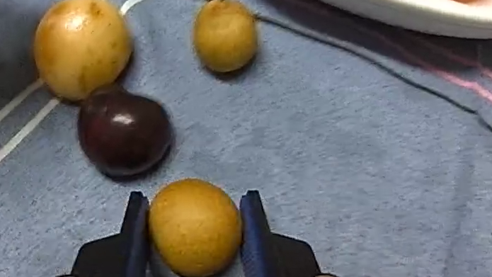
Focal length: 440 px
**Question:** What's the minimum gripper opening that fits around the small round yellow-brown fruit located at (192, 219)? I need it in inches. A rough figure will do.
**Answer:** 1 inch.

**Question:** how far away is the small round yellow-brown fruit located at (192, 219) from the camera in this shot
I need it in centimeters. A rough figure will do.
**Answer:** 11 centimeters.

